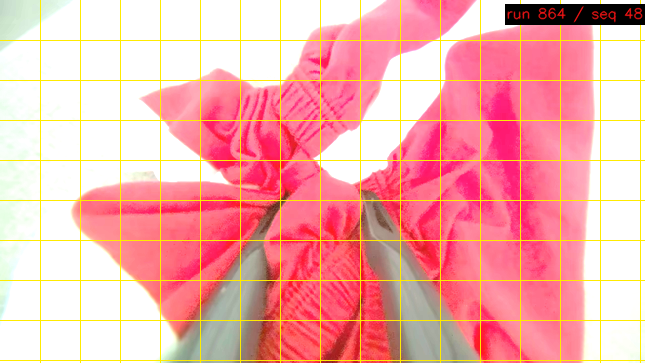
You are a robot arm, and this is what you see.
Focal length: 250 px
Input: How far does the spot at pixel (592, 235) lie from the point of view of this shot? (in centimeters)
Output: 13.6
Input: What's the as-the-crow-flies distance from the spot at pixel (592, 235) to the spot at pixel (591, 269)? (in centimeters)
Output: 2.0
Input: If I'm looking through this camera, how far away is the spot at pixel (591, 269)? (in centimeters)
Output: 13.1
